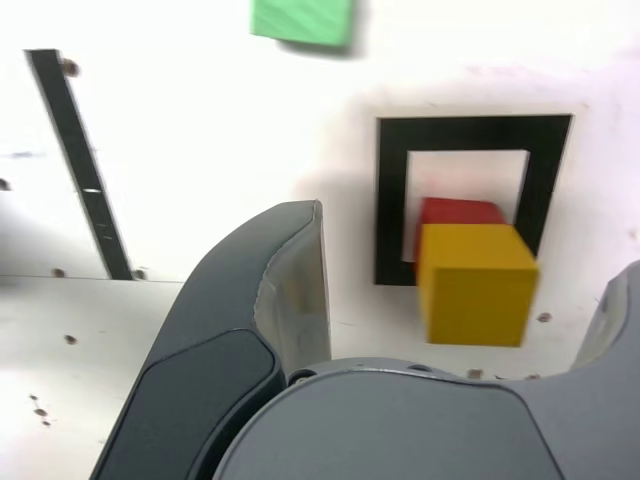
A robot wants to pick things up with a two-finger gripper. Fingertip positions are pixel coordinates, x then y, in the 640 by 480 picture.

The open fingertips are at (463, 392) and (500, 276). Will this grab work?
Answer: No

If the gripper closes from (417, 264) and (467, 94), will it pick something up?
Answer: No

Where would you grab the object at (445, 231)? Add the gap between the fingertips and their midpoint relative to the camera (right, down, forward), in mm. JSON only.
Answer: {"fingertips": [[392, 294], [544, 236]], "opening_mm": 75, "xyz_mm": [71, 13, 188]}

